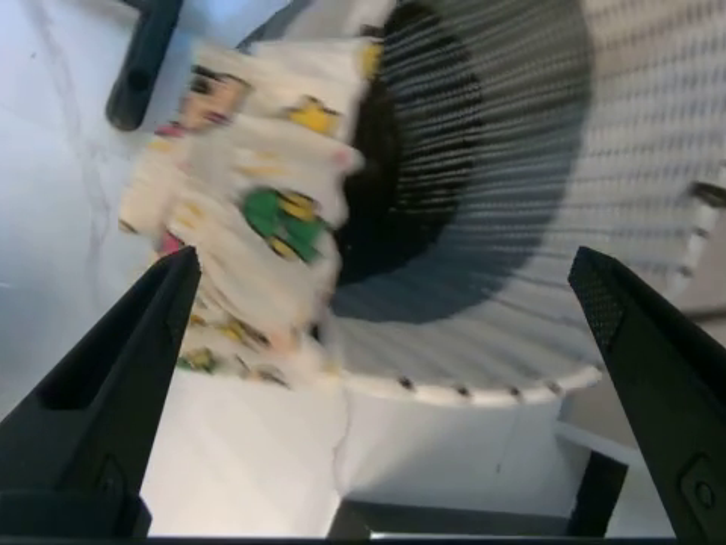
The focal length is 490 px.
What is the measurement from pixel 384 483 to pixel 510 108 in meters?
0.689

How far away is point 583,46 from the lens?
56.0 centimetres

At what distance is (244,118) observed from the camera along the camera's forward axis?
193 mm

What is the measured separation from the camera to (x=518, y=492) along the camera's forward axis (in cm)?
118.7

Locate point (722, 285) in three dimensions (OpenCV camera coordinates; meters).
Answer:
(0.745, 0.027, 1.029)

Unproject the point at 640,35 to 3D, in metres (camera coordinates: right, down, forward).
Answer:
(0.292, -0.250, 0.520)

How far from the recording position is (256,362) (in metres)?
0.250

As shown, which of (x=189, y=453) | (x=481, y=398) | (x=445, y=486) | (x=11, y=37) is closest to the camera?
(x=481, y=398)

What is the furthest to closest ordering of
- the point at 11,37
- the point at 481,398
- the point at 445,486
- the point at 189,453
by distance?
the point at 445,486 → the point at 189,453 → the point at 11,37 → the point at 481,398

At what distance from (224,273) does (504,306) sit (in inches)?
12.54

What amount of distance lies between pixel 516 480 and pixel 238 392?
0.784 meters

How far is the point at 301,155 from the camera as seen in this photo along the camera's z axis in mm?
204

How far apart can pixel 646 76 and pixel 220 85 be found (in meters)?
0.494

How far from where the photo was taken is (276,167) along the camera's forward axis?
0.199m

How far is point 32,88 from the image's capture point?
50.3 cm

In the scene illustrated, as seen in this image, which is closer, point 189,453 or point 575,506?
point 189,453

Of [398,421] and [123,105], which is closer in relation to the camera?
[123,105]

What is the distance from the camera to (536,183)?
57.2cm

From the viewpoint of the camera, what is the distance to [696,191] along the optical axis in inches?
16.79

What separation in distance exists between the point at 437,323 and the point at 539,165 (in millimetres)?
261

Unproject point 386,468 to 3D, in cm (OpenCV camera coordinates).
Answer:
(4.4, 36.7, 91.5)

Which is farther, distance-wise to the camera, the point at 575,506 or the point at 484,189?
the point at 575,506

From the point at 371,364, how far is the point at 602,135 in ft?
1.321
